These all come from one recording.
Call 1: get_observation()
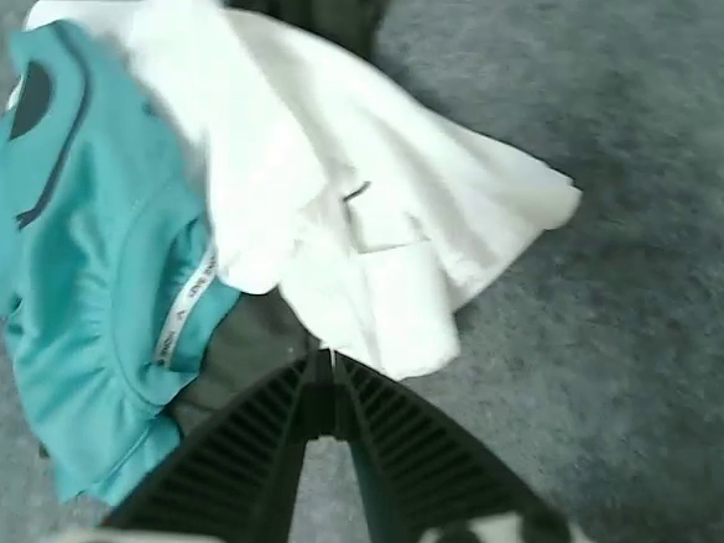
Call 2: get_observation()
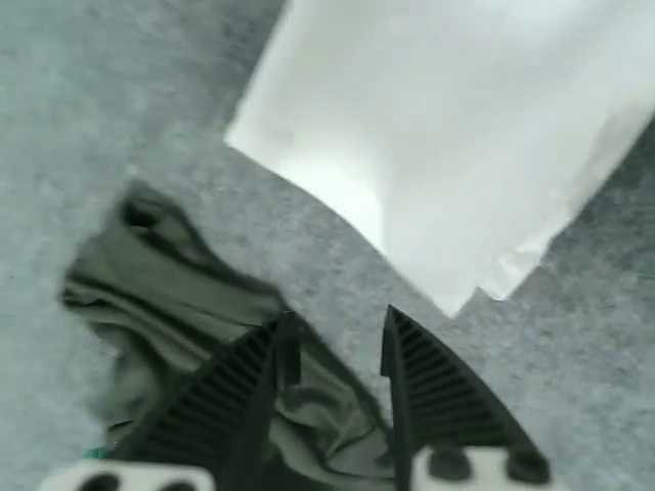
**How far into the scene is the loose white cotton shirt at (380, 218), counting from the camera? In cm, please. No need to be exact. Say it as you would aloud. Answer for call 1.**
twenty-six centimetres

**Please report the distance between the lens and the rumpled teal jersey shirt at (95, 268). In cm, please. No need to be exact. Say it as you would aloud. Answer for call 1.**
twenty-five centimetres

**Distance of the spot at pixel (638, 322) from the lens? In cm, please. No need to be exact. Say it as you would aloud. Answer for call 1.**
twenty-six centimetres

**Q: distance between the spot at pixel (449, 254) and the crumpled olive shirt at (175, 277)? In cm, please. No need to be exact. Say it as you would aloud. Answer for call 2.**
twelve centimetres

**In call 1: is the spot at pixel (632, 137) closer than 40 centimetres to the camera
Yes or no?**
yes

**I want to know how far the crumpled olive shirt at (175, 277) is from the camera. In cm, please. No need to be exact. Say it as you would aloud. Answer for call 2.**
twenty-one centimetres

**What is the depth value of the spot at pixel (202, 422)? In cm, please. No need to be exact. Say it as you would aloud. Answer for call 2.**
nine centimetres

